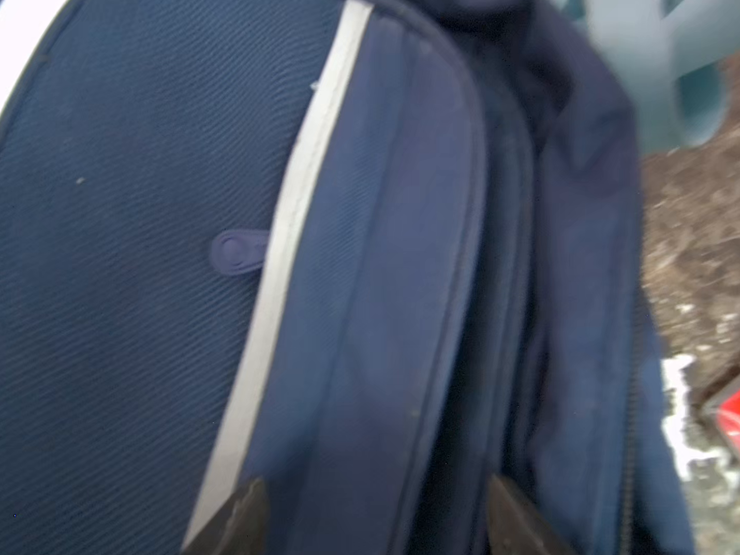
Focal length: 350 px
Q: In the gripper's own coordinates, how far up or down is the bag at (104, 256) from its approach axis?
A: Up by 5.1 centimeters
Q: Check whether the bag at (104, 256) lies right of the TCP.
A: Nope
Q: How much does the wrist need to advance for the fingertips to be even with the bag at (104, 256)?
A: 3.8 centimeters
